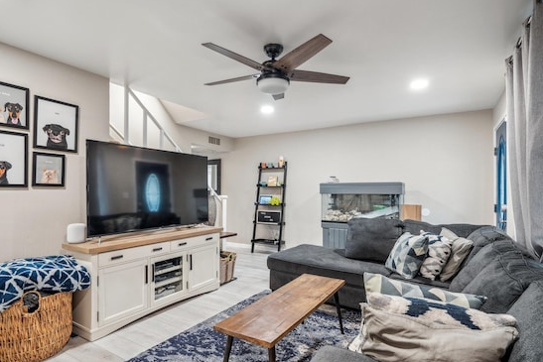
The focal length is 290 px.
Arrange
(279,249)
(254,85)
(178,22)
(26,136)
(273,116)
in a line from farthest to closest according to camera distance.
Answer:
(279,249) > (273,116) > (254,85) > (26,136) > (178,22)

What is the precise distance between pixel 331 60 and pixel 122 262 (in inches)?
104

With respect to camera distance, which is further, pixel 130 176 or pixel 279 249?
pixel 279 249

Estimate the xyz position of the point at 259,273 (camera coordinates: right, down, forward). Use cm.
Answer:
(-18, 141, 439)

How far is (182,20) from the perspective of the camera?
2108mm

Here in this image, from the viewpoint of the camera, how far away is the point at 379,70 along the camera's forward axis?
9.58 ft

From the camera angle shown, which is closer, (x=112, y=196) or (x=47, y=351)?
(x=47, y=351)

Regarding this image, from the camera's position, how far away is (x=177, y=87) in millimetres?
3472

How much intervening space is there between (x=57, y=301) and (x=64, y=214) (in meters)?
0.90

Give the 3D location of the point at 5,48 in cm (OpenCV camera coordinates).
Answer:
(-220, -110, 248)

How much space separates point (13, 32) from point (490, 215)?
18.5ft

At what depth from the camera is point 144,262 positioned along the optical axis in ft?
9.29

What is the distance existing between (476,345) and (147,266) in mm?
2713

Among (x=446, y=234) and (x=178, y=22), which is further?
(x=446, y=234)

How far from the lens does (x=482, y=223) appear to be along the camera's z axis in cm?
412

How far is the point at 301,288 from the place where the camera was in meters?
2.28

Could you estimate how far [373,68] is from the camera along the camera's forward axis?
9.43ft

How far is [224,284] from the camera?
12.7 feet

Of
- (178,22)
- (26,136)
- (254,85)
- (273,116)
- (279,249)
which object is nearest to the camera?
(178,22)

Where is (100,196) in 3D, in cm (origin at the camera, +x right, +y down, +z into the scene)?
(-160, 15, 274)

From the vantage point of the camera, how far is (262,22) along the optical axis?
2.11m

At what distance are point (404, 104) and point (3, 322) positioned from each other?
4.67m

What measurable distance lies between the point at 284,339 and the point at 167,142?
152 inches
